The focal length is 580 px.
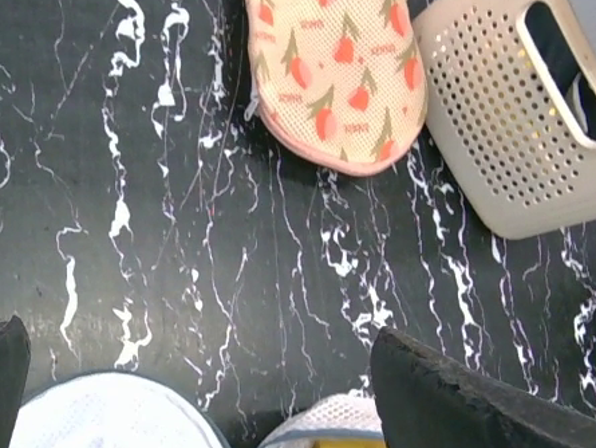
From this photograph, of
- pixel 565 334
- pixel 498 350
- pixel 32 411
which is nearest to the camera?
pixel 32 411

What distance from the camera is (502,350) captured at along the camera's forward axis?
56.1cm

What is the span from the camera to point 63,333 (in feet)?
1.178

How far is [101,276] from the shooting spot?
0.383 meters

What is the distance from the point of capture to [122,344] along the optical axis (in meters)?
0.378

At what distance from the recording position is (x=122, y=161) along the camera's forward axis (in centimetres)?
41.6

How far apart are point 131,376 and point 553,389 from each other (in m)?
0.419

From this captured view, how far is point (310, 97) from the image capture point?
0.466 m

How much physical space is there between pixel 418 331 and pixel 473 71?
0.735ft

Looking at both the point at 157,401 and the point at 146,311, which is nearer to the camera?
the point at 157,401

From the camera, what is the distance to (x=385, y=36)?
0.510m

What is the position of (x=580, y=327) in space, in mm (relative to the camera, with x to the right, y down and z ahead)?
(280, 106, 626)

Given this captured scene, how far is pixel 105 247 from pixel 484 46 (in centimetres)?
34.4

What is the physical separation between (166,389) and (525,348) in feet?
1.217

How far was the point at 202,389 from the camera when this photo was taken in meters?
0.399

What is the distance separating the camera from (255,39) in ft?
1.488

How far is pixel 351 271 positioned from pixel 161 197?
172 mm

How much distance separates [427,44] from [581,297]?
0.305m

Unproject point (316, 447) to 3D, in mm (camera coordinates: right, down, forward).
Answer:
(11, 131, 339)

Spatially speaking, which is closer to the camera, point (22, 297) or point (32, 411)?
point (32, 411)

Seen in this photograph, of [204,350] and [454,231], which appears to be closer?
[204,350]

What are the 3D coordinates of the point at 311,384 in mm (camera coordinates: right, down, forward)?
(9, 123, 446)

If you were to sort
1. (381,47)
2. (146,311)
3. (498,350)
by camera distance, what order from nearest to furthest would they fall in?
(146,311), (381,47), (498,350)
